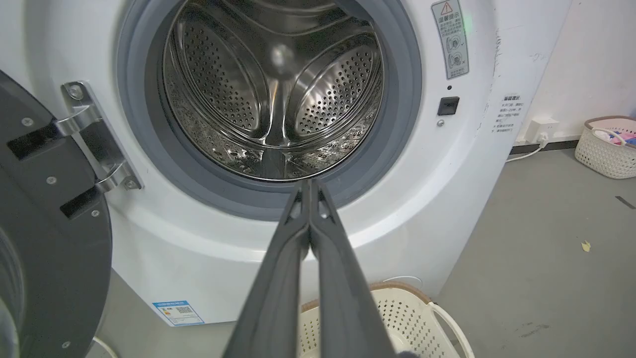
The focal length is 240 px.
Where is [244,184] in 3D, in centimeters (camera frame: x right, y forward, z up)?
(-12.0, 42.1, -1.9)

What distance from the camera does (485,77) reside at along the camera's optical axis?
26.2cm

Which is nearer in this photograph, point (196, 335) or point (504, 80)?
point (504, 80)

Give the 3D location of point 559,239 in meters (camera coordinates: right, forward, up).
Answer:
(0.720, 0.671, -0.191)

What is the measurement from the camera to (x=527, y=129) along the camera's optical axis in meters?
0.94

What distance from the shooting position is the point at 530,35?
0.23 m

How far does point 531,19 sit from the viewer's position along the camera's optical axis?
22.2cm

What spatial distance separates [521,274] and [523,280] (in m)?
0.02

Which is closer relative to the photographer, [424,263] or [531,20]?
[531,20]

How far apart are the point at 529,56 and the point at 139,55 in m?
0.40

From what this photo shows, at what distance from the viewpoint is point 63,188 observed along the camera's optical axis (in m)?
0.24

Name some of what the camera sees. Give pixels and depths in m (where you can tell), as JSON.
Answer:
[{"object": "white washing machine", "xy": [446, 198], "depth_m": 0.354}, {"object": "steel drum", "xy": [273, 100]}, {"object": "cream basket", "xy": [397, 308], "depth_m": 0.482}]

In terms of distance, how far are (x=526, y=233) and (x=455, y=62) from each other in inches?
28.17

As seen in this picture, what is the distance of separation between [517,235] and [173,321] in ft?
3.05

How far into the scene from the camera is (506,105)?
0.27 meters

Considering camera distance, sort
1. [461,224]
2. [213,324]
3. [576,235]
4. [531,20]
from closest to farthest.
1. [531,20]
2. [461,224]
3. [213,324]
4. [576,235]

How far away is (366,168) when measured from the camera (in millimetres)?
345

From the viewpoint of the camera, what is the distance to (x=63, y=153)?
0.760 feet
